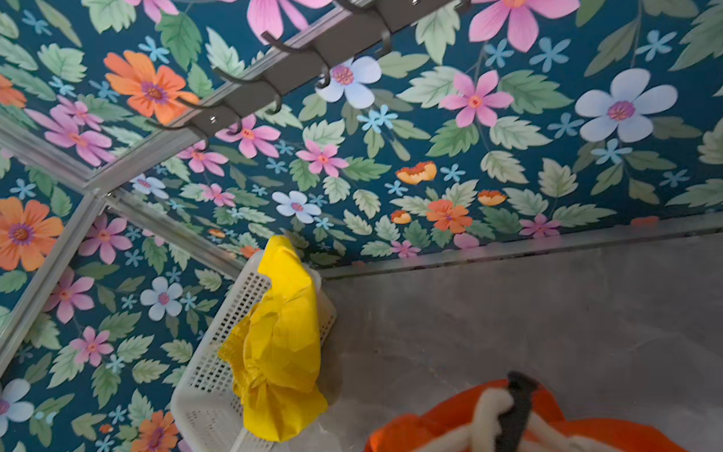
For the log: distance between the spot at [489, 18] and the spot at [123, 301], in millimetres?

819 mm

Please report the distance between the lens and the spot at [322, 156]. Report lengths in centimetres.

57.8 cm

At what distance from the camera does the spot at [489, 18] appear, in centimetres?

36.2 cm

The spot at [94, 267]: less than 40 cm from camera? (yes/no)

no

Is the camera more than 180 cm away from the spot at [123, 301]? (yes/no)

no

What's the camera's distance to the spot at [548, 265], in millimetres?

545 mm

